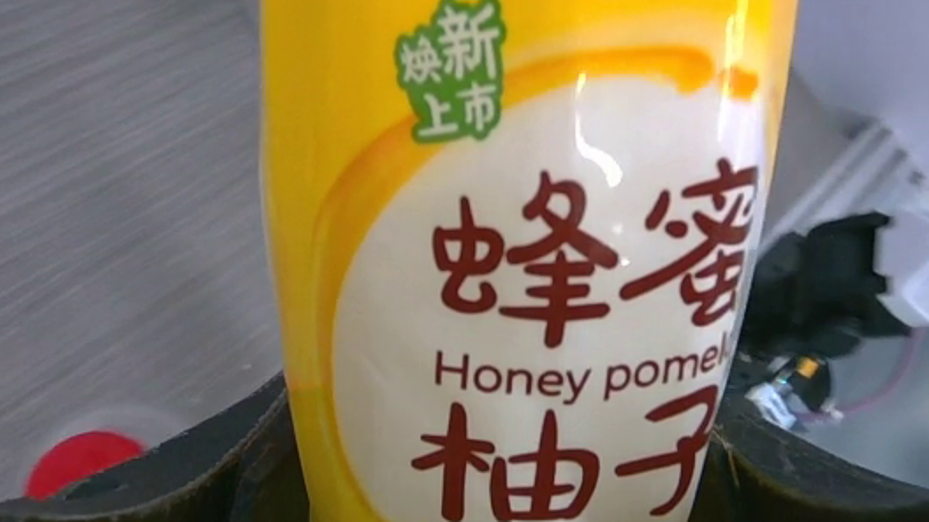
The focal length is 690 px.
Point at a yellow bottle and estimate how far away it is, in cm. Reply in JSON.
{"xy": [526, 46], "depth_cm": 6.2}
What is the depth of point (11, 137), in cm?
39.7
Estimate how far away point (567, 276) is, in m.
0.07
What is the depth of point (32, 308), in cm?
37.9
